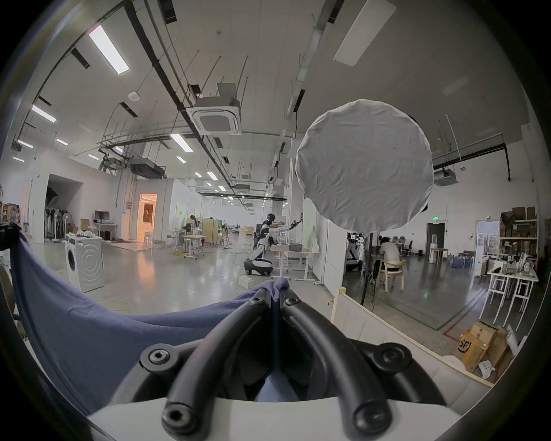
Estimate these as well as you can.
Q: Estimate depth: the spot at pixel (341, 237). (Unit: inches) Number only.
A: 105
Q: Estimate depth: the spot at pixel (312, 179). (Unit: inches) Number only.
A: 39
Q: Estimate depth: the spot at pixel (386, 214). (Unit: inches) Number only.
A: 33
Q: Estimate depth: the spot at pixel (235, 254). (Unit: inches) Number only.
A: 242
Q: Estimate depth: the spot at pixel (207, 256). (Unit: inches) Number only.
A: 212
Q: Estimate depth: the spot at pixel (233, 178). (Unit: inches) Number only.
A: 322
